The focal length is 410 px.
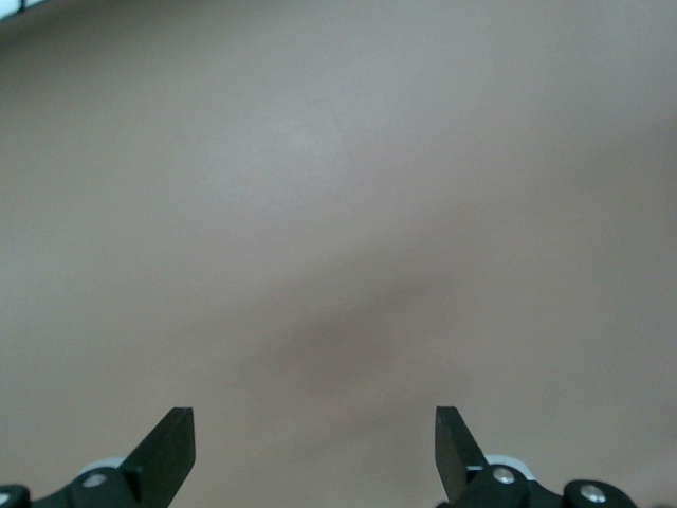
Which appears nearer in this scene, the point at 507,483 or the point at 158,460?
the point at 507,483

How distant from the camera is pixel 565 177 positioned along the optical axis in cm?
52.4

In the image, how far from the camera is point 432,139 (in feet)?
1.678

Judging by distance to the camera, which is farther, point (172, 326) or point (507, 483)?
point (172, 326)

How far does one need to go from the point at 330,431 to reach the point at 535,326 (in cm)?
32.0

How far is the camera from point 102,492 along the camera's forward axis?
0.325ft

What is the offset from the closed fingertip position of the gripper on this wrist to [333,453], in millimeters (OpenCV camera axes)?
(-1, 216, 419)

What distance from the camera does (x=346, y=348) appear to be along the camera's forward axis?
557 mm

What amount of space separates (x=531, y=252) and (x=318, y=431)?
0.381 metres

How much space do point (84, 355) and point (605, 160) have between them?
729 millimetres

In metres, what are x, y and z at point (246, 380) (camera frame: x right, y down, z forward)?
(-0.129, 0.166, 0.559)

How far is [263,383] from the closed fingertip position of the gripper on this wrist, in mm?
422

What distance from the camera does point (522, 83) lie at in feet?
1.646

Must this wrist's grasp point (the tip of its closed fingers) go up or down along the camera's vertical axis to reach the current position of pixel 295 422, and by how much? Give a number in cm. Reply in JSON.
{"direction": "down", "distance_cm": 16.8}

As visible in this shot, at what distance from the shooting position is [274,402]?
56.6 centimetres

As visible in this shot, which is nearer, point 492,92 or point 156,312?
point 492,92

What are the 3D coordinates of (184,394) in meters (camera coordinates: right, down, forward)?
(-0.214, 0.185, 0.556)

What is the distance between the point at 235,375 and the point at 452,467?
18.76 inches

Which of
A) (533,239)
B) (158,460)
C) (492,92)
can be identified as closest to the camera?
(158,460)

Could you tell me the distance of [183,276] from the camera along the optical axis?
53.2cm

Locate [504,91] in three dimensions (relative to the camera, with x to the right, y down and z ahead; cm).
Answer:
(20.1, -20.7, 50.4)

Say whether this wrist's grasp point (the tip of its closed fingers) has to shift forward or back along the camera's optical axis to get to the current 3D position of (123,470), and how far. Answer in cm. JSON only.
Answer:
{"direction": "back", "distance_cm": 5.1}

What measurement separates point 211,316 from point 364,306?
20.4cm

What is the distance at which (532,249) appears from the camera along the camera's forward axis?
0.541 m

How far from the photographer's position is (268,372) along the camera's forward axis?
558mm

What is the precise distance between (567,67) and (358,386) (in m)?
0.490

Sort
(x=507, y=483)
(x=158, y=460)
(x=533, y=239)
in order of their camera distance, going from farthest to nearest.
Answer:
(x=533, y=239)
(x=158, y=460)
(x=507, y=483)
